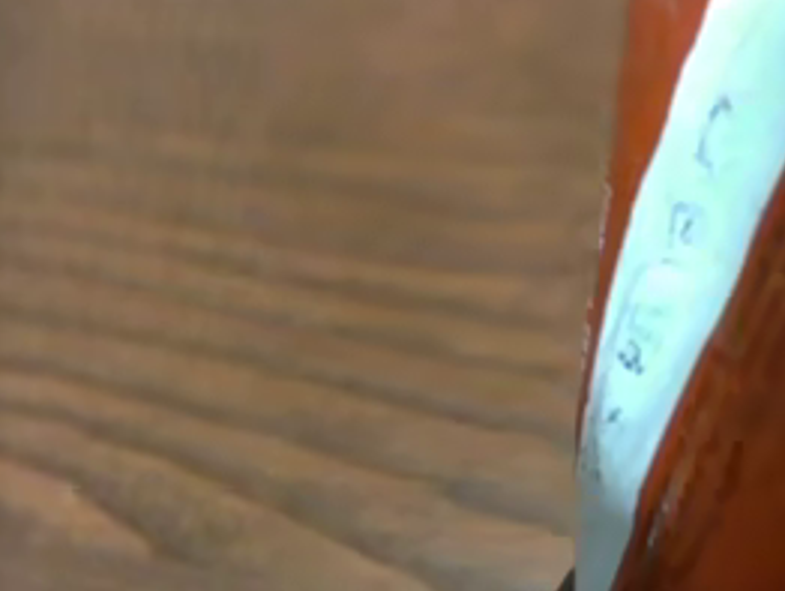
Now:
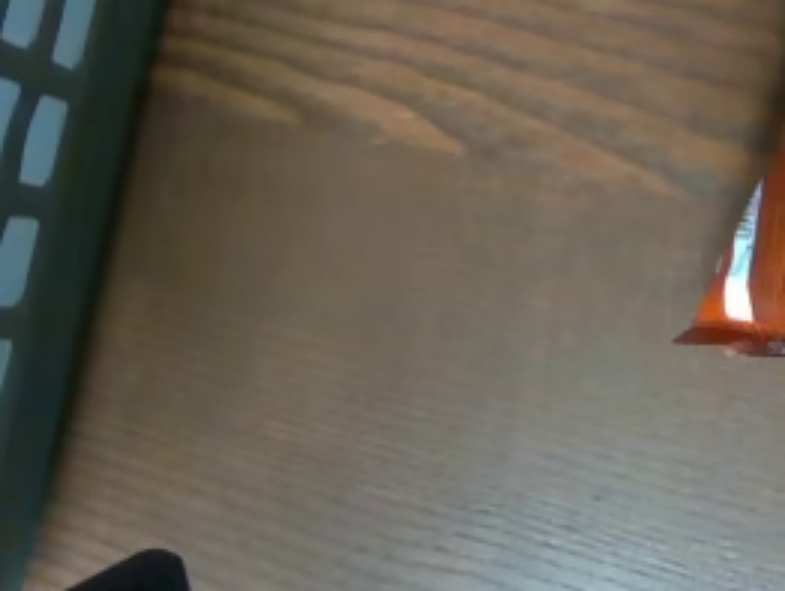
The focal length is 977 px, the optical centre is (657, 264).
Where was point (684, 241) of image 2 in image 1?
out of view
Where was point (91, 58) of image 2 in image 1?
out of view
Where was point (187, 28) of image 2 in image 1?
out of view
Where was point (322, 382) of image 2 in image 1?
out of view
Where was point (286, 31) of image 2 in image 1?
out of view
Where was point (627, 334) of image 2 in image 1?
out of view
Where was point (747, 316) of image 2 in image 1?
out of view
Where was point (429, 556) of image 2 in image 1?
out of view
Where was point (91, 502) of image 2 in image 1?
out of view
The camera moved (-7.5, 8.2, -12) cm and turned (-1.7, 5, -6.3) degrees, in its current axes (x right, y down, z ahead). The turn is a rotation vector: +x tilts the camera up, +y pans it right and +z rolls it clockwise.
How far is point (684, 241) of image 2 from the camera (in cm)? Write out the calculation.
Same point in image 1: out of view, so can't triangulate
Depth by eye ~ 31.7 cm
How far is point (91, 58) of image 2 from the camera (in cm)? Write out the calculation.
Same point in image 1: out of view, so can't triangulate
Depth by eye ~ 30.2 cm
